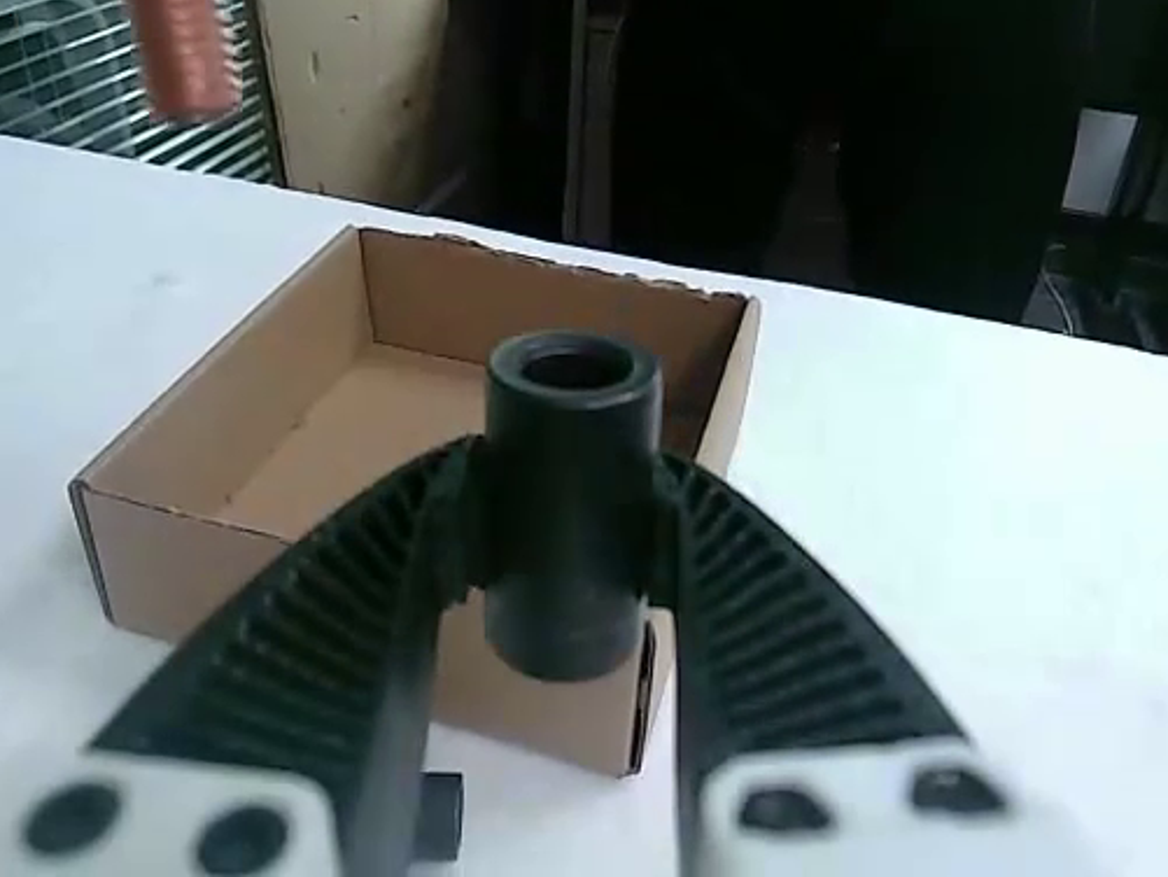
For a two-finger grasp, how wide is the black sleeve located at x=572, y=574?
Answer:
1.9 centimeters.
